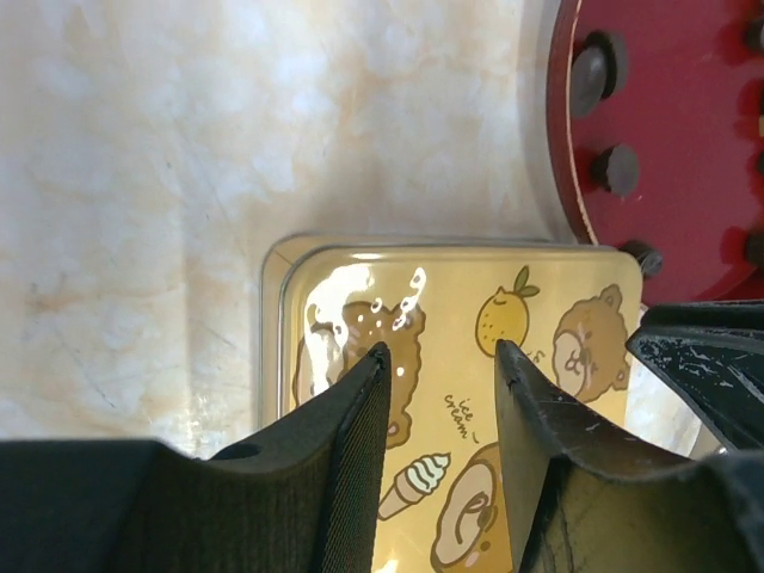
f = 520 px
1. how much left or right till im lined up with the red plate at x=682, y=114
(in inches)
right: 6.3 inches
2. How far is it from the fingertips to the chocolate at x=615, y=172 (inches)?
about 7.8 inches
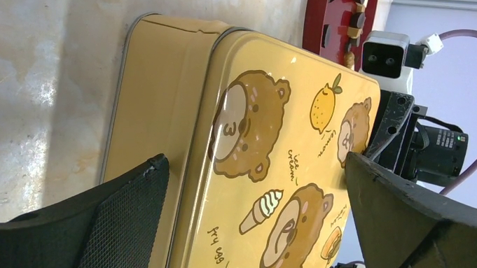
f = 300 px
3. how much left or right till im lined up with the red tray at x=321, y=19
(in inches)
right: 3.0 inches
